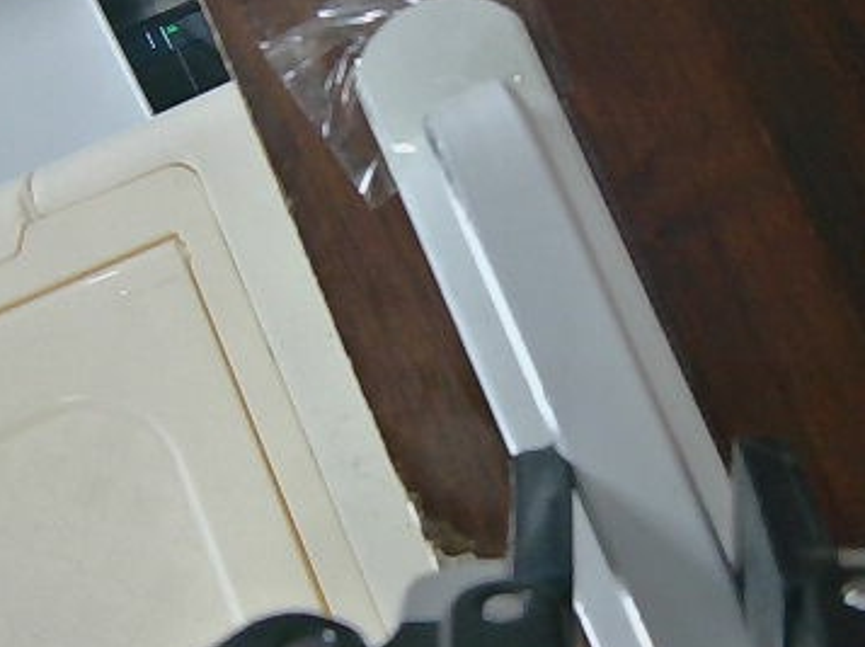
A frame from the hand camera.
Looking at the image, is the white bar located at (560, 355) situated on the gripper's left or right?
Left
